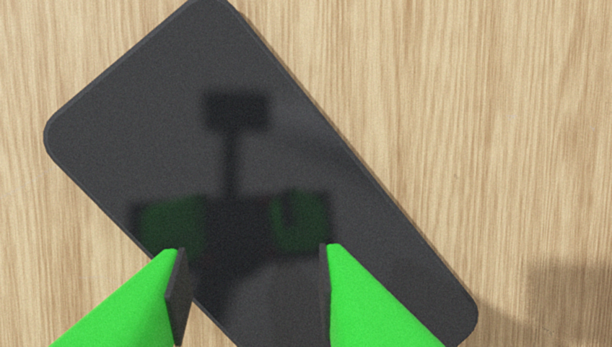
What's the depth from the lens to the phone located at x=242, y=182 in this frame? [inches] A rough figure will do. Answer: Around 6 in
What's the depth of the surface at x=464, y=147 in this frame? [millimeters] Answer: Around 170 mm
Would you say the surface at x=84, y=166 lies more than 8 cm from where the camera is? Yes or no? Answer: Yes
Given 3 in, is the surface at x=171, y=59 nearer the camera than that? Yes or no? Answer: No
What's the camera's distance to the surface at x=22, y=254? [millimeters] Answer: Around 152 mm
